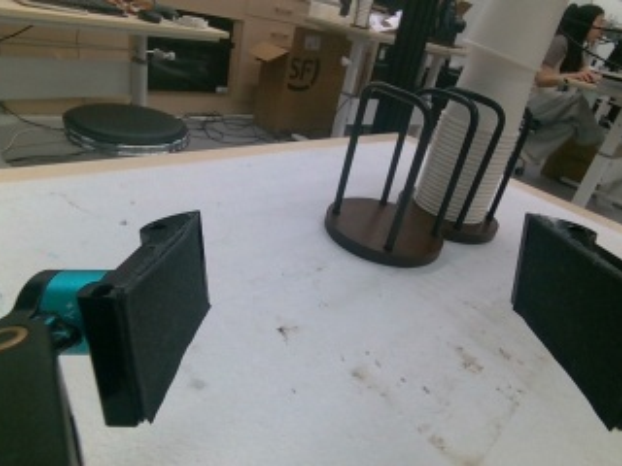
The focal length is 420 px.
Prompt: depth of the spot at pixel (372, 360)
Response: Along the camera's viewing axis, the spot at pixel (372, 360) is 24.3 cm out.

Prompt: Check whether the distance from the camera to the spot at pixel (393, 321) is below 40 cm.
Response: yes

Prompt: What distance is the spot at pixel (47, 309) from the camera at?
Response: The depth of the spot at pixel (47, 309) is 7.4 cm.

Prompt: Estimate the camera's range to the spot at pixel (607, 447).
Response: The z-distance from the camera to the spot at pixel (607, 447) is 21.8 cm.

Prompt: What's the distance to the spot at pixel (70, 369) from the camera position?
Response: The spot at pixel (70, 369) lies at roughly 19.9 cm from the camera.

Prompt: Depth-wise, the spot at pixel (228, 158) or the spot at pixel (551, 441): which comes first?
Response: Of the spot at pixel (551, 441) and the spot at pixel (228, 158), the one nearer the lens is the spot at pixel (551, 441).

